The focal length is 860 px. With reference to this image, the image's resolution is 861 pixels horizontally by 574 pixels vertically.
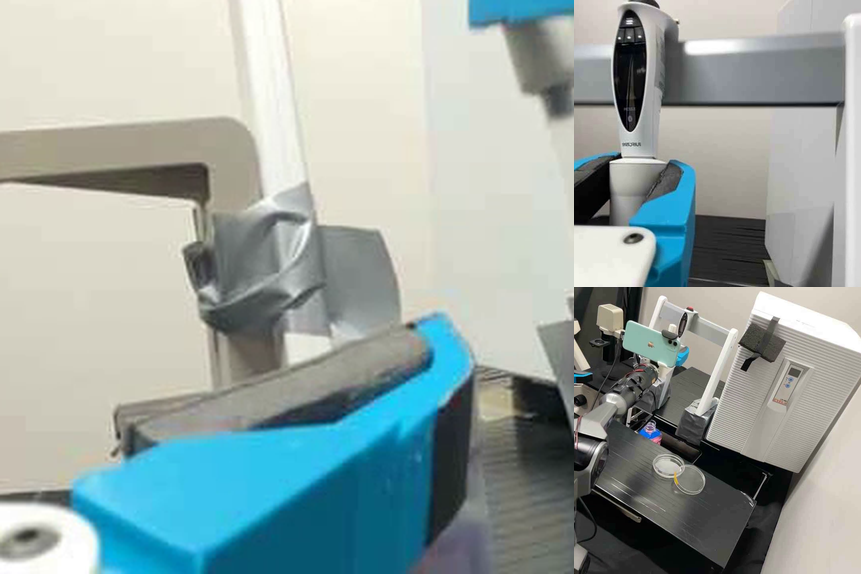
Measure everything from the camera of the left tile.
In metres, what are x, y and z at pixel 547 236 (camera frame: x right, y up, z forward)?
(0.193, 0.037, 0.631)

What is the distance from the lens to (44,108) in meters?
1.08

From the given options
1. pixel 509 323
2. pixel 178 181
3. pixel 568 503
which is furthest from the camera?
pixel 509 323

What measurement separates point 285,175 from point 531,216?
1.076 feet

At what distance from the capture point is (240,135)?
368 mm

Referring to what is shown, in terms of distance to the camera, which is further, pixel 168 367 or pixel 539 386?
pixel 168 367

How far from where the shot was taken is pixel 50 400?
3.786 feet

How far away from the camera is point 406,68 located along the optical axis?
4.008ft

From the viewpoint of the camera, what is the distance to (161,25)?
1.10 m

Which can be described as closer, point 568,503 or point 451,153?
point 568,503

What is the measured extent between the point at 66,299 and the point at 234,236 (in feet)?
2.69

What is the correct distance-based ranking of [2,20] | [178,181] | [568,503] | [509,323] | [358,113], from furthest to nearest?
[358,113] → [2,20] → [509,323] → [568,503] → [178,181]

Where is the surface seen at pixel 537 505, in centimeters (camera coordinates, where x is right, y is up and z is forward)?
(15.2, -13.2, 52.7)

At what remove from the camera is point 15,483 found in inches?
45.46

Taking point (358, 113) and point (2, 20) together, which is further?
point (358, 113)

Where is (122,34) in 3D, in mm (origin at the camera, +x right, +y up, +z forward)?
(-208, 320, 1090)

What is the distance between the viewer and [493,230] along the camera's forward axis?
0.68 meters

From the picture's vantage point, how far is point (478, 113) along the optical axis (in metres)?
0.68

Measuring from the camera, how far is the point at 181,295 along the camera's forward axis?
117.6cm

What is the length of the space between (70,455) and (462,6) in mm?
783

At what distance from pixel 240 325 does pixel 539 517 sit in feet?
0.80

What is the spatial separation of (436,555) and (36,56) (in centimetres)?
87.1

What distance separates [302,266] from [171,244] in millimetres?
822
